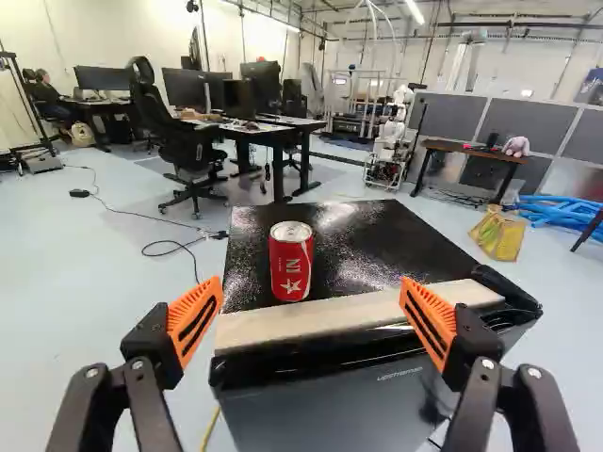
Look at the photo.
Would a 0.3 feet slot accommodate the red can at <290, 263> widthwise? Answer yes or no. Answer: yes
The lit strip light at <414, 12> and the fridge at <396, 235>: which one is nearer to the camera? Answer: fridge
Need the red can at <290, 263>'s length. Answer in feet. Answer: 0.4
The red can at <290, 263> vs the brown table at <470, 149>, which is nearer the lens? Answer: red can
